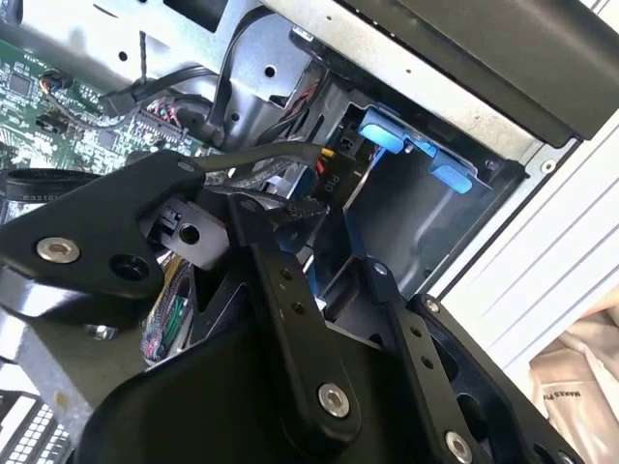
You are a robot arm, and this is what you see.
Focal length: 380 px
[request] How much distance separates the camera from point (417, 133)? [centimetres] Roughly is fine. Tell me briefly.
[reply] About 14 centimeters from the camera.
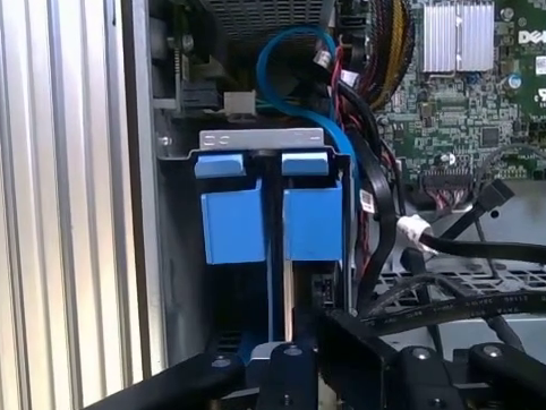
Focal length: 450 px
[request] How much distance separates the camera from point (27, 312)? [centimetres] Roughly is fine. Tell me briefly.
[reply] About 34 centimeters from the camera.
